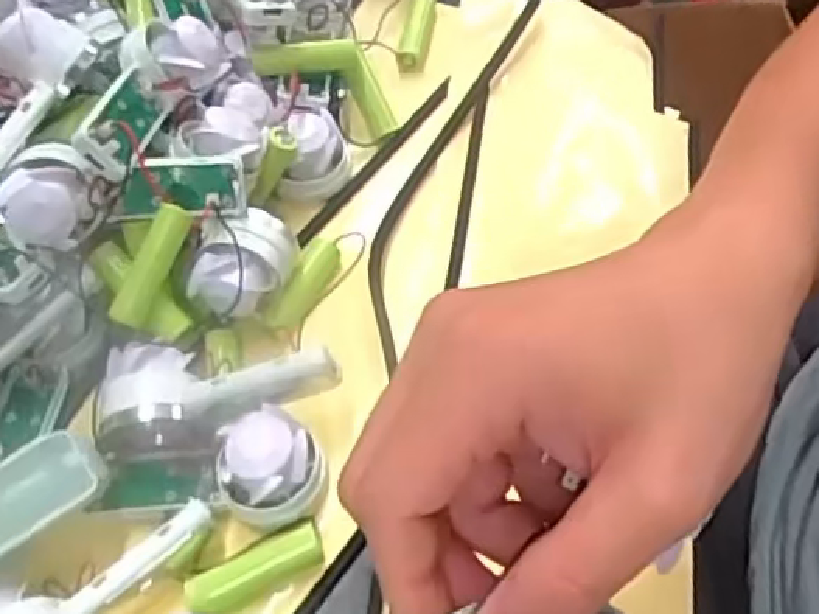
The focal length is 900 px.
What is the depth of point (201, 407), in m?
0.33
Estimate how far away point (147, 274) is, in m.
0.35
